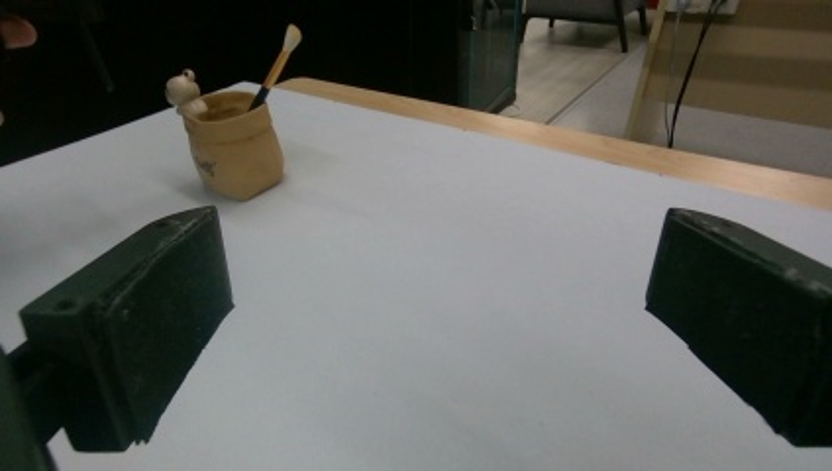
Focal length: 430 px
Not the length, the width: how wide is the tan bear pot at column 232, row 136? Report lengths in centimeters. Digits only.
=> 7.5
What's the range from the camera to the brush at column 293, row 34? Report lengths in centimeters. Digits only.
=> 33.9
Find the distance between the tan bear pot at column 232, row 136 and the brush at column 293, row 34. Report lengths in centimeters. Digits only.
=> 9.6
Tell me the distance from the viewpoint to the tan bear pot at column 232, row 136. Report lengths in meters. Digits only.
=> 0.349
